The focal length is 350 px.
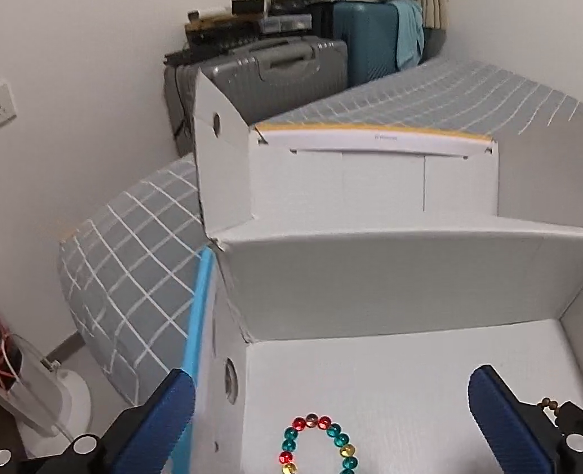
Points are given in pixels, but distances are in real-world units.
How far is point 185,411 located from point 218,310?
116 mm

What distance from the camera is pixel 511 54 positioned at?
0.927 metres

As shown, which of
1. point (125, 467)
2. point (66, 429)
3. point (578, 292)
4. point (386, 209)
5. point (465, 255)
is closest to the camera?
point (125, 467)

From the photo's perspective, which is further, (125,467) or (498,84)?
(498,84)

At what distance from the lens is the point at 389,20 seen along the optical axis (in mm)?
894

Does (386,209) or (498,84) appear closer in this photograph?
(386,209)

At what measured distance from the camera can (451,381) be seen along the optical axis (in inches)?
9.91

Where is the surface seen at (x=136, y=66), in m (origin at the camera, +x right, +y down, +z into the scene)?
(-0.403, -0.444, 0.749)

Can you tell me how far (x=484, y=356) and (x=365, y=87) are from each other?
2.585 ft

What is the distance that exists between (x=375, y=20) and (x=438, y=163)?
696 mm

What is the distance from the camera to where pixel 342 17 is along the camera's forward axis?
85.2 centimetres

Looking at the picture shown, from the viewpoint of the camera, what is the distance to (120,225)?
0.435 meters

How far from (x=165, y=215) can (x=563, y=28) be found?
1277 mm

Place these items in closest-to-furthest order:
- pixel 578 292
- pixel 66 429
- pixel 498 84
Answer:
pixel 578 292, pixel 66 429, pixel 498 84

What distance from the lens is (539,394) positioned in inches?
8.93

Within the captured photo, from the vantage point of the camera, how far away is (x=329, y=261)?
23.0 centimetres

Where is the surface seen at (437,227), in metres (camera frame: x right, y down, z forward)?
(0.096, -0.008, 0.215)

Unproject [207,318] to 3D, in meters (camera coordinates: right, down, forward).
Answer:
(-0.047, 0.044, 0.184)

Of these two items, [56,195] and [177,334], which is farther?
[56,195]

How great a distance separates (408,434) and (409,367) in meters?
0.061

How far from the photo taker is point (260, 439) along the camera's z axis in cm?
23.1

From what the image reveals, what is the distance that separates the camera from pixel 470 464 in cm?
19.6

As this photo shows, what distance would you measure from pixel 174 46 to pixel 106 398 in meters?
0.978
